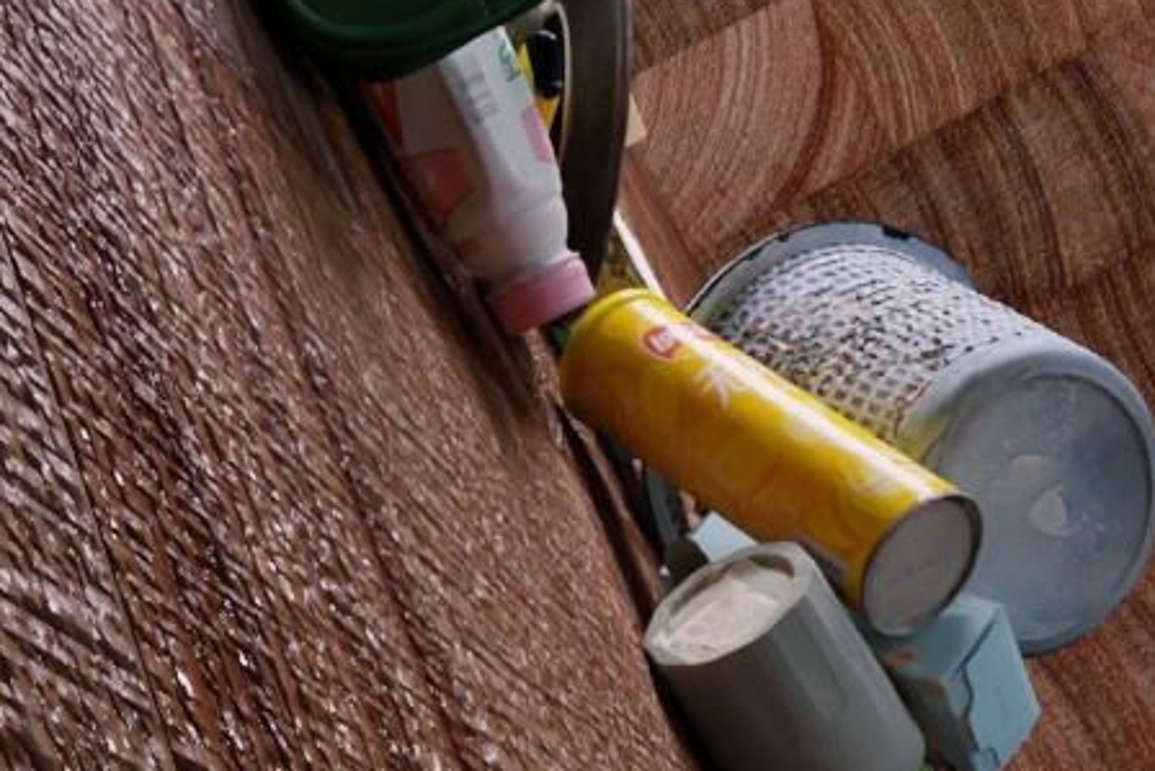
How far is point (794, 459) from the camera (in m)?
1.017
